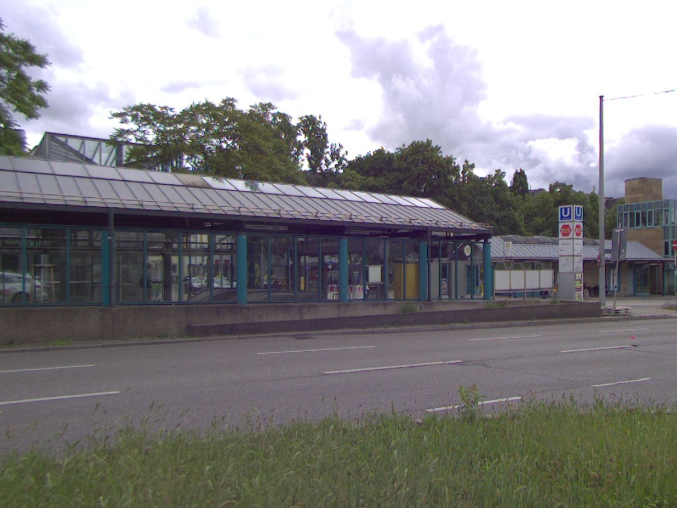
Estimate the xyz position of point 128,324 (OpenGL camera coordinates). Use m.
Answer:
(-5.22, -1.69, -13.77)

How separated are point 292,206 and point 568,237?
13900 mm

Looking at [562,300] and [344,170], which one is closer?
[562,300]

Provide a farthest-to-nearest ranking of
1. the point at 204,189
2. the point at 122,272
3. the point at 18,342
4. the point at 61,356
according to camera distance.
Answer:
the point at 122,272
the point at 204,189
the point at 18,342
the point at 61,356

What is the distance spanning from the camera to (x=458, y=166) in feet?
210

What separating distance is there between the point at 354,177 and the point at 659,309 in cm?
3927

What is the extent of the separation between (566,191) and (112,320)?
237ft

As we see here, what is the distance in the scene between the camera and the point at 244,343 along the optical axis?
39.9ft

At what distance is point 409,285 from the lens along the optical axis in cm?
1973

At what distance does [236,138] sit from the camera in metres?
24.4

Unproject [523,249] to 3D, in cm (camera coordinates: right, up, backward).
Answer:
(1443, 36, -4125)

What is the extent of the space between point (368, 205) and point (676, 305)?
810 inches

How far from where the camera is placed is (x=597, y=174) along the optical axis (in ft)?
91.3

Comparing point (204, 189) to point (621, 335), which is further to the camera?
point (204, 189)

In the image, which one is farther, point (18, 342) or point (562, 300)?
point (562, 300)

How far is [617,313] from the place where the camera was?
22.9 metres

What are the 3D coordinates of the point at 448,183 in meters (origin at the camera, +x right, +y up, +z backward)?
(12.21, 7.47, -59.18)

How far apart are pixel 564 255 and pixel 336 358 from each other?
58.3ft

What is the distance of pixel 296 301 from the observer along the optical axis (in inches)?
647

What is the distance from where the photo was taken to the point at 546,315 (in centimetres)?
2052

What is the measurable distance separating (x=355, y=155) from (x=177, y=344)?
56979 mm

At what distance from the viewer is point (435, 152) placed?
60.4m

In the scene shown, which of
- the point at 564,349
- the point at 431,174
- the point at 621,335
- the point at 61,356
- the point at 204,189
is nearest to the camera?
the point at 61,356
